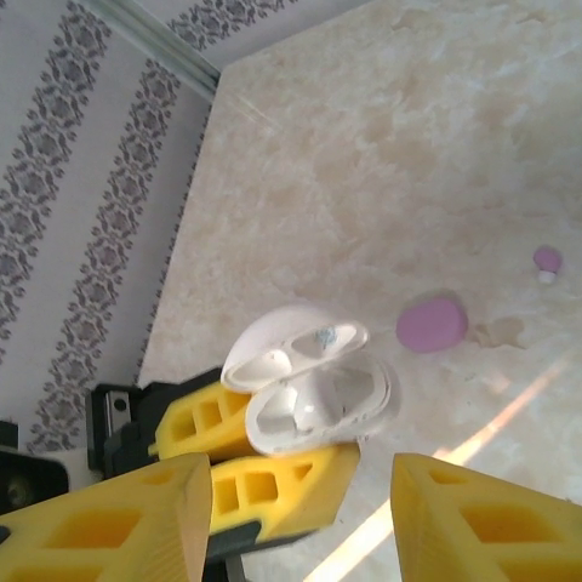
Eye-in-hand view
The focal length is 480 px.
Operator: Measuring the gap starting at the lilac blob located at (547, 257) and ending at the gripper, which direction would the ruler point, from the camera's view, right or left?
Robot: left
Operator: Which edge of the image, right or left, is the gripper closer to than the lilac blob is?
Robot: left
